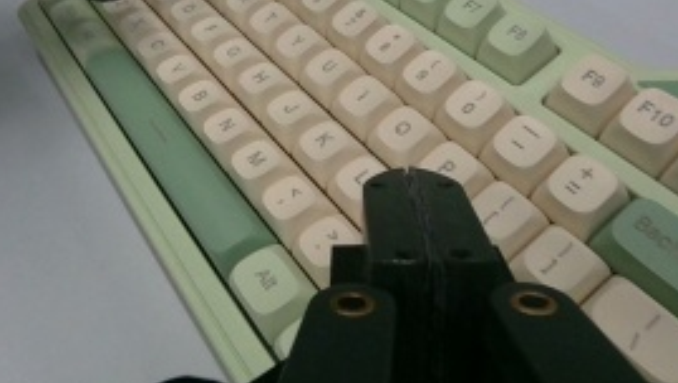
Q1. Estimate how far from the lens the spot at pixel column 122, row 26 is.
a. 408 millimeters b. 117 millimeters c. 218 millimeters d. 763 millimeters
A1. c. 218 millimeters

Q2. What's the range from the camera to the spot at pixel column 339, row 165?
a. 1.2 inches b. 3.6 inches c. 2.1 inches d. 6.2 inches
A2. d. 6.2 inches

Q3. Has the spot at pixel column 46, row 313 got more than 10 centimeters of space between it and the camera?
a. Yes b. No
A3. a. Yes

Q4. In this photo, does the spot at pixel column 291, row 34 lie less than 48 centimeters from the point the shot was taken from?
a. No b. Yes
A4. b. Yes

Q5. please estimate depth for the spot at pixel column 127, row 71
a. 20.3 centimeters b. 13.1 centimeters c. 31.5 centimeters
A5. a. 20.3 centimeters

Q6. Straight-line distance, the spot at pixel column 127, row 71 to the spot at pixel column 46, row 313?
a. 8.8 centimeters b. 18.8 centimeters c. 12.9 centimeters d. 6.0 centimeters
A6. a. 8.8 centimeters

